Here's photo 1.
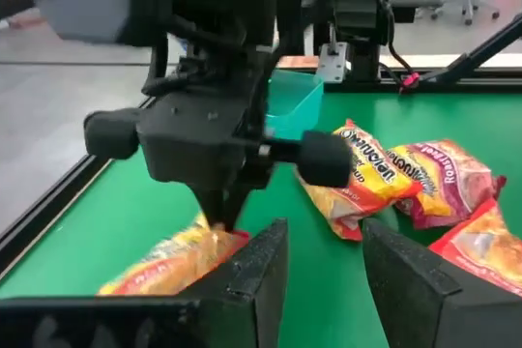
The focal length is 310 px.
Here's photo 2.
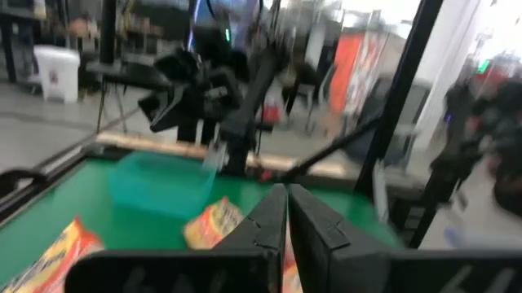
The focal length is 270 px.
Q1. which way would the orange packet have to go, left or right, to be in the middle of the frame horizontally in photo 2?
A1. right

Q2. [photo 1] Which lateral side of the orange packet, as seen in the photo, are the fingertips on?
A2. left

